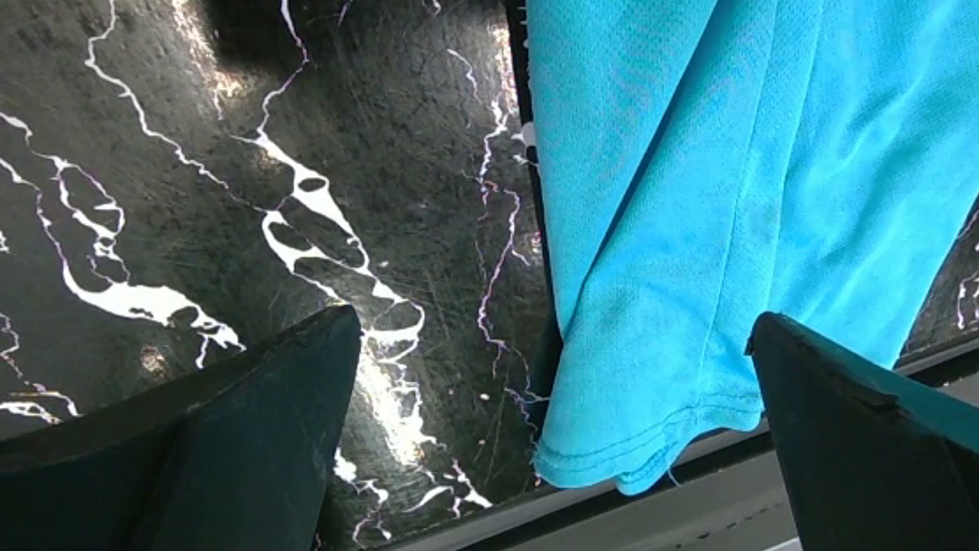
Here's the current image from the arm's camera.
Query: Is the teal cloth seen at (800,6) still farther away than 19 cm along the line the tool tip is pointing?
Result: nope
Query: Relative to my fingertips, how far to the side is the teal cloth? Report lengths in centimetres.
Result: right: 6.7 cm
